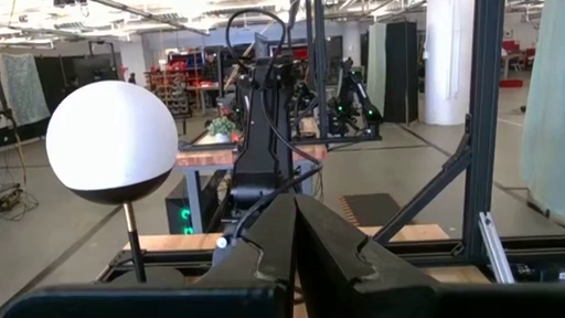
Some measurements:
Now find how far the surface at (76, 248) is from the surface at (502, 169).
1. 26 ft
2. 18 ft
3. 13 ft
3.
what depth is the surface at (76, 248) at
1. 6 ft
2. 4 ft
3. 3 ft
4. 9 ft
4.
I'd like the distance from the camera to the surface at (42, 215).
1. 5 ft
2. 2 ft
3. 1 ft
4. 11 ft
4.
